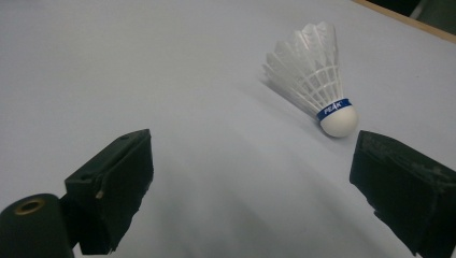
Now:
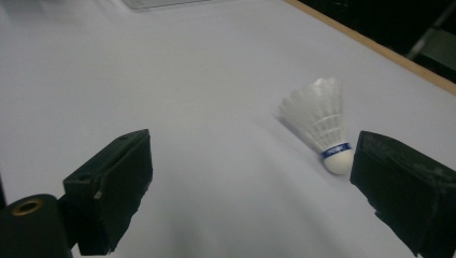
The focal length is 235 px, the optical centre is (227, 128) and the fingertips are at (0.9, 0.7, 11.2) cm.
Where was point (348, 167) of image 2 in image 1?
[350, 127]
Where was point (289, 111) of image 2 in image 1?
[275, 68]
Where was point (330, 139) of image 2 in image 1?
[326, 96]
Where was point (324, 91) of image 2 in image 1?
[314, 39]
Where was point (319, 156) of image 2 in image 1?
[315, 119]
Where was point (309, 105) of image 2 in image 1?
[297, 58]
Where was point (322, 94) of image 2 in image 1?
[311, 42]
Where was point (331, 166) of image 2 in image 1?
[329, 128]
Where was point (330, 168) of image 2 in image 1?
[328, 131]
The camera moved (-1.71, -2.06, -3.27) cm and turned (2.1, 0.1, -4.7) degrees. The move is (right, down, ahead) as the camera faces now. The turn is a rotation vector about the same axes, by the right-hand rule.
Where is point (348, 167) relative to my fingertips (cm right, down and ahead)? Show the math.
Match in image 1: (350, 127)
Lens distortion: small
With the camera's turn undone = (350, 127) rotated by (-2.1, -0.1, 4.7) degrees = (349, 146)
Disparity in y = 146 - 167 = -21 px
Pixels from centre = 146 - 128 = 18 px
Depth = (focal length × move down - pixels from centre × move ahead) / disparity = (235 × (-2.06) - 18 × (-3.27)) / (-21) = (-484.1 - (-58.86)) / (-21) = -425.24 / (-21) = 20.2 cm
Right of the camera = (x - centre x) × depth / focal length = (348 - 227) × 20.2 / 235 = 10.4 cm
Down from the camera = (y - centre y) × depth / focal length = (167 - 128) × 20.2 / 235 = 3.4 cm
From the fingertips = (right, down, depth) - fingertips = (10.4, 3.4, 20.2) - (0.9, 0.7, 11.2) = (9.5, 2.7, 9.0) cm
Is that point where the fingertips would close? no
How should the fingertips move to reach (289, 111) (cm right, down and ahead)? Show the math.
Match in image 1: (275, 68)
Lens distortion: small
With the camera's turn undone = (275, 68) rotated by (-2.1, -0.1, 4.7) degrees = (279, 81)
Disparity in y = 81 - 111 = -30 px
Pixels from centre = 81 - 128 = -47 px
Depth = (focal length × move down - pixels from centre × move ahead) / disparity = (235 × (-2.06) - (-47) × (-3.27)) / (-30) = (-484.1 - 153.69) / (-30) = -637.79 / (-30) = 21.3 cm
Right of the camera = (x - centre x) × depth / focal length = (289 - 227) × 21.3 / 235 = 5.6 cm
Down from the camera = (y - centre y) × depth / focal length = (111 - 128) × 21.3 / 235 = -1.5 cm
From the fingertips = (right, down, depth) - fingertips = (5.6, -1.5, 21.3) - (0.9, 0.7, 11.2) = (4.7, -2.2, 10.1) cm
Is that point where the fingertips would close? no
